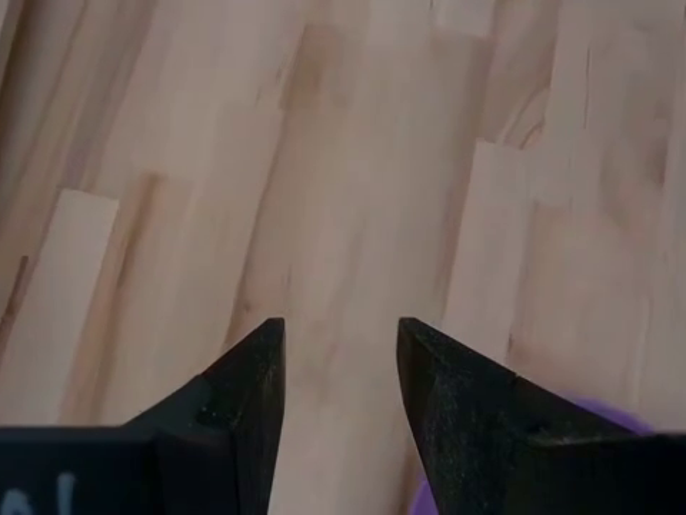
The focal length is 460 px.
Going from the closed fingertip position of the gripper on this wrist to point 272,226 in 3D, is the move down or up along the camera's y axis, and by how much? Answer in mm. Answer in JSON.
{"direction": "up", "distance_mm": 41}

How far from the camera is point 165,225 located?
307 mm

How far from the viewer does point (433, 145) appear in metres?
0.339

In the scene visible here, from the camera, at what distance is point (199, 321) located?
30.1 cm

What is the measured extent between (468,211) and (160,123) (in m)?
0.225

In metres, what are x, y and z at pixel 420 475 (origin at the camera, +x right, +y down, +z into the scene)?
(0.050, 0.142, 0.304)

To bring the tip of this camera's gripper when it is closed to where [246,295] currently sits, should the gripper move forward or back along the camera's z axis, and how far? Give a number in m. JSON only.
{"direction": "forward", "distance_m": 0.197}

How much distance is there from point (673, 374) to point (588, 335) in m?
0.065

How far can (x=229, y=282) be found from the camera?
307 millimetres

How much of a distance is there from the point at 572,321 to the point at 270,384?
0.303 metres

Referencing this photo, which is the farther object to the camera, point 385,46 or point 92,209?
point 385,46

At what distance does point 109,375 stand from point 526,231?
11.84 inches

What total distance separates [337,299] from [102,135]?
0.659 feet

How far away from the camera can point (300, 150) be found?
0.327 metres

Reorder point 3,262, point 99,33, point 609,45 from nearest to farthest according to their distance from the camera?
point 3,262 < point 99,33 < point 609,45

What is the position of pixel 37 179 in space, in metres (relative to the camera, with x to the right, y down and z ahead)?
(-0.210, -0.054, 0.301)

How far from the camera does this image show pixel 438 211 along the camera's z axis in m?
0.332

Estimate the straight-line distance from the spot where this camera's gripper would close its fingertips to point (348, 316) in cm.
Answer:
20.4

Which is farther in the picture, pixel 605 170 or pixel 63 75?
pixel 605 170

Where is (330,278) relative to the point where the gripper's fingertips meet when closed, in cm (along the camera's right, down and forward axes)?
(-1.0, -0.6, 20.6)

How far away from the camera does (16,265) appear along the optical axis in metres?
0.291

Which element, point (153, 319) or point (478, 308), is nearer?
point (153, 319)

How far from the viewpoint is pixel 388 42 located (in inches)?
13.68

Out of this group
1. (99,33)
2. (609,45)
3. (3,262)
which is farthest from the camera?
(609,45)

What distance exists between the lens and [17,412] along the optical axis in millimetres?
277

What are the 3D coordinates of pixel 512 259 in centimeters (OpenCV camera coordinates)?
(11.7, 0.2, 33.3)

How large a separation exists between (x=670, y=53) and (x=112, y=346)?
1.513 ft
